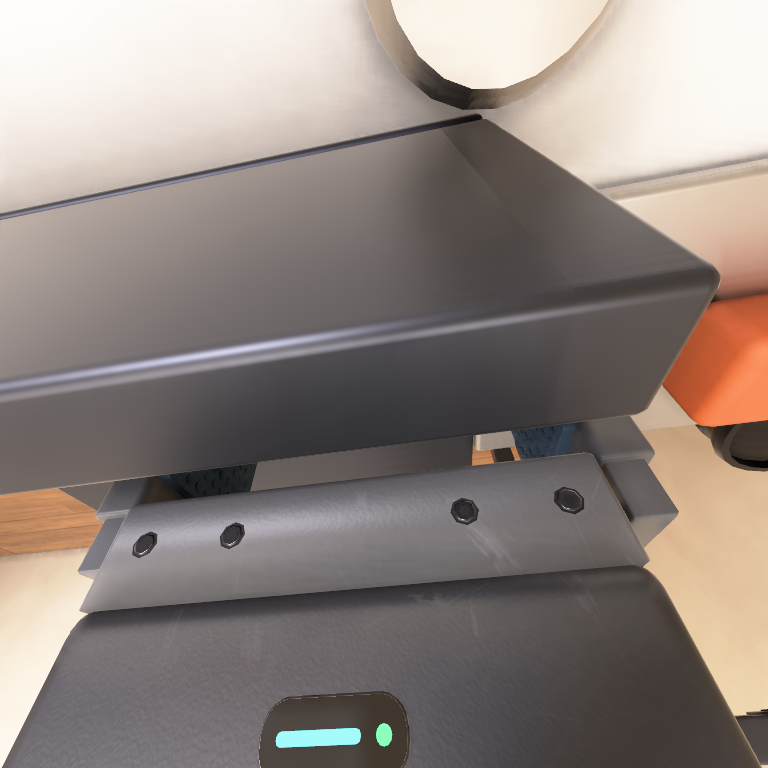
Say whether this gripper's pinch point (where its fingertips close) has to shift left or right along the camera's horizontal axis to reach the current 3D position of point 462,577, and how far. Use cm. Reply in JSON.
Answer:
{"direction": "right", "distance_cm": 1.8}

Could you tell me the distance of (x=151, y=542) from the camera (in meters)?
0.066

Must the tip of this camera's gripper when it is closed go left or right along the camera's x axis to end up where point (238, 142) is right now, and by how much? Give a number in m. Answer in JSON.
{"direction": "left", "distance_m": 0.035}

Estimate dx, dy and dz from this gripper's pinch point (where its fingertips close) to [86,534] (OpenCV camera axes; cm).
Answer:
(-173.6, 88.8, 187.4)

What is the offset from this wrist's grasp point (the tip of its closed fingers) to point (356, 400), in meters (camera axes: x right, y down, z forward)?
(0.002, 0.009, -0.093)

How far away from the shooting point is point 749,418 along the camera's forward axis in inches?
5.14

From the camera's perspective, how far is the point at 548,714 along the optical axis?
0.041 metres

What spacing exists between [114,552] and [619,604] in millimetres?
86

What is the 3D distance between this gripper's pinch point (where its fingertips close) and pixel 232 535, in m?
0.079

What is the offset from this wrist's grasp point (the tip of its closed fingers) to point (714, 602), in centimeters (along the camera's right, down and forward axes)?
(106.8, 70.9, 97.0)

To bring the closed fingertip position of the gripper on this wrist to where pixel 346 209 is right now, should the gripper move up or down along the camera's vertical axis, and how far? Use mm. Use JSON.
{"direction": "up", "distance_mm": 21}

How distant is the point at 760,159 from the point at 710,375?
69mm

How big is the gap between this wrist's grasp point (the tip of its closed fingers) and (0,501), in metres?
2.527

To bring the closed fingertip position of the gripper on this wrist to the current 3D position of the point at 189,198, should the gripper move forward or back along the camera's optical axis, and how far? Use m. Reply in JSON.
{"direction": "back", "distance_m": 0.053}

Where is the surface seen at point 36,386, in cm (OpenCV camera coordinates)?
(-3.6, 0.0, 3.5)

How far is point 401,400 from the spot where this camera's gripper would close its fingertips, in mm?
94

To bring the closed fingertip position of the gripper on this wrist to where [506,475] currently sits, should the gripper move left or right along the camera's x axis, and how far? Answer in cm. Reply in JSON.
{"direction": "right", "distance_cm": 2.8}

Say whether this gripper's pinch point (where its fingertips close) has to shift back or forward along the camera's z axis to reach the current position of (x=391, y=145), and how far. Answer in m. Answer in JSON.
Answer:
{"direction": "back", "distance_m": 0.049}

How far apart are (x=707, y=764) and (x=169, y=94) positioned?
0.504 ft

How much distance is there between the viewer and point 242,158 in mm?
97
